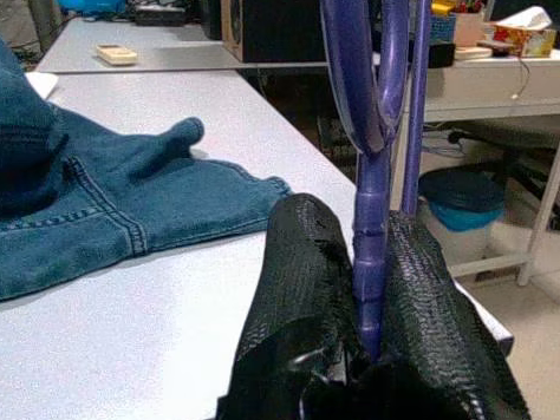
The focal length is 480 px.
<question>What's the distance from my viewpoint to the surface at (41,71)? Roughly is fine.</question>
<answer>80 cm from the camera.</answer>
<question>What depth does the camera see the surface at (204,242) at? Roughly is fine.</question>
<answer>I'd estimate 35 cm.</answer>
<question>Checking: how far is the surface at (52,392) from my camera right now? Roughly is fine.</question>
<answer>24 cm or so.</answer>
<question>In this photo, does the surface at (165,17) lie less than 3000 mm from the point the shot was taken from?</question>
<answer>Yes</answer>
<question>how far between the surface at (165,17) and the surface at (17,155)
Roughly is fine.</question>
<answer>Estimated: 108 cm.</answer>
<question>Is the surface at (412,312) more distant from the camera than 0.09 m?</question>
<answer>No</answer>
